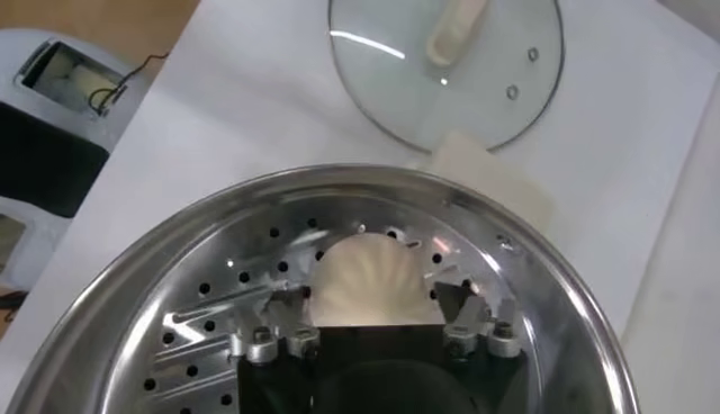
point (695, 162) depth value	47 cm
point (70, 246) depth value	35 cm
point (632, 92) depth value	47 cm
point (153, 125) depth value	37 cm
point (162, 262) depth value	23 cm
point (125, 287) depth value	22 cm
